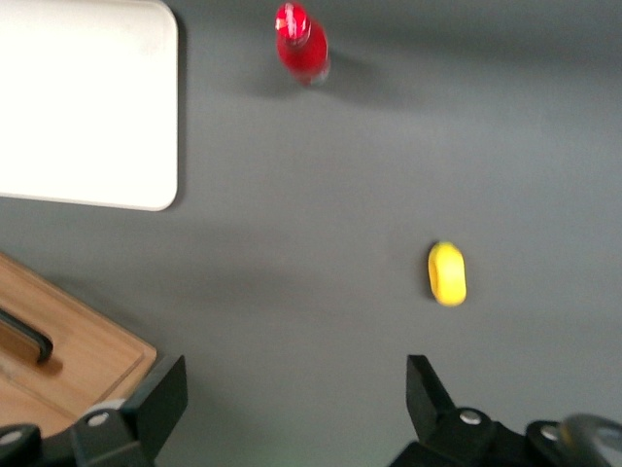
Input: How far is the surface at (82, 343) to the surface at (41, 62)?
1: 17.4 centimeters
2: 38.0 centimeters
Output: 2
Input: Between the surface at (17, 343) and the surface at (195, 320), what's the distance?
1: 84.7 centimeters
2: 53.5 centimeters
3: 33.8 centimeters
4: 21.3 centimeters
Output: 4
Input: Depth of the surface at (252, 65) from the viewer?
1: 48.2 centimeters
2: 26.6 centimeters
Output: 1
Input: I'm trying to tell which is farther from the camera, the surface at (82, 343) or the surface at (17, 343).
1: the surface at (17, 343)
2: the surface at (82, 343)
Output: 2
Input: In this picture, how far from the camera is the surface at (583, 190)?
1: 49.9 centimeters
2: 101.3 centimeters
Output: 1
